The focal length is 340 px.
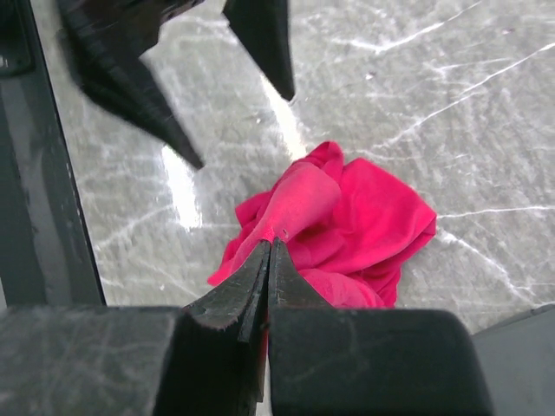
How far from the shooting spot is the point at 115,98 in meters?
0.194

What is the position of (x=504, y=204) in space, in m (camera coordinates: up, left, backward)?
(0.003, -0.277, -0.426)

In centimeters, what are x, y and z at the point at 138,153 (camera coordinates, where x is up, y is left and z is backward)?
(6.9, 19.3, -44.9)

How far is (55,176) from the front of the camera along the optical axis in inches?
17.58

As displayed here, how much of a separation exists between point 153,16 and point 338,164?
10.18 inches

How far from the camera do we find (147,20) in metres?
0.189

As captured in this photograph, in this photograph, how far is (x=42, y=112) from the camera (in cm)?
45.9

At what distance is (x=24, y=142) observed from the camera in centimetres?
45.2

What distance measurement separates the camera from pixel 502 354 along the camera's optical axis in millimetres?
384

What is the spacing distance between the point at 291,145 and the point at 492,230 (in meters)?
0.273

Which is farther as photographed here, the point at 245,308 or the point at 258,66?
the point at 258,66

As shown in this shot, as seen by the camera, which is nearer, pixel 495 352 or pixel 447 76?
pixel 495 352

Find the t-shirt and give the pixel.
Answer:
(347, 225)

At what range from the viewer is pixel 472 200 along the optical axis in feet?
1.402

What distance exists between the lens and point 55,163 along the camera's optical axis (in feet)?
1.474

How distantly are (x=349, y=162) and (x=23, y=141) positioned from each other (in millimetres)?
432

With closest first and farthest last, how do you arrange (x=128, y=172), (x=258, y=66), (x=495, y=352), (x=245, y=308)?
(x=245, y=308) → (x=258, y=66) → (x=495, y=352) → (x=128, y=172)

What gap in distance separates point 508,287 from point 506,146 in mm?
177
